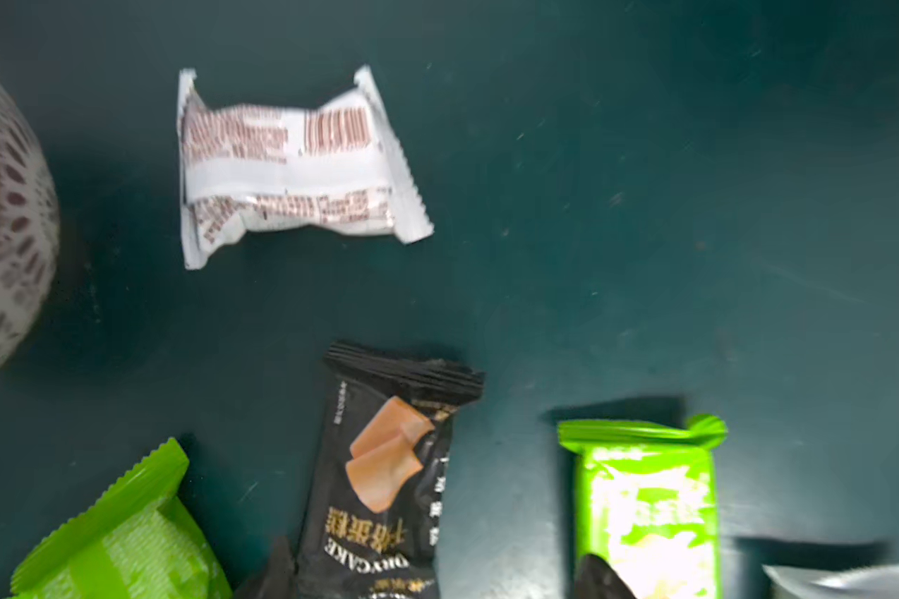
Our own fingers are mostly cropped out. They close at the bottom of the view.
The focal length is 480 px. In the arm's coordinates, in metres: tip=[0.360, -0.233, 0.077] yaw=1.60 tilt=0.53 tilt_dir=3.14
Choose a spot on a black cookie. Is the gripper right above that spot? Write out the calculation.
Black cookie: at (387, 482)
Spot straight below the gripper: (434, 490)
Gap right in the picture ≈ -0.015 m
Gap up in the picture ≈ 0.004 m
Picture right, in the arm's axes = (cos(yaw), sin(yaw)) = (cos(1.60), sin(1.60)) = (-0.029, 1.000)
Picture up, in the arm's axes = (-sin(yaw), cos(yaw)) = (-1.000, -0.029)
Move = gap right · picture right + gap up · picture up = -0.015 · (-0.029, 1.000) + 0.004 · (-1.000, -0.029) = (-0.004, -0.015) m
Goal = tip + move = (0.360, -0.233) + (-0.004, -0.015) = (0.356, -0.248) m
Length of the move = √((-0.004)² + (-0.015)²) = 0.016 m
Lined up (within 0.02 m)? 0.016 < 0.02, so yes
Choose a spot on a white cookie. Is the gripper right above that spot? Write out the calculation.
White cookie: at (288, 166)
Spot straight below the gripper: (434, 490)
Gap right in the picture ≈ -0.044 m
Gap up in the picture ≈ 0.095 m
Picture right, in the arm's axes = (cos(yaw), sin(yaw)) = (cos(1.60), sin(1.60)) = (-0.029, 1.000)
Picture up, in the arm's axes = (-sin(yaw), cos(yaw)) = (-1.000, -0.029)
Move = gap right · picture right + gap up · picture up = -0.044 · (-0.029, 1.000) + 0.095 · (-1.000, -0.029) = (-0.094, -0.047) m
Goal = tip + move = (0.360, -0.233) + (-0.094, -0.047) = (0.266, -0.280) m
Length of the move = √((-0.094)² + (-0.047)²) = 0.105 m
Lined up (within 0.02 m)? 0.105 ≥ 0.02, so no
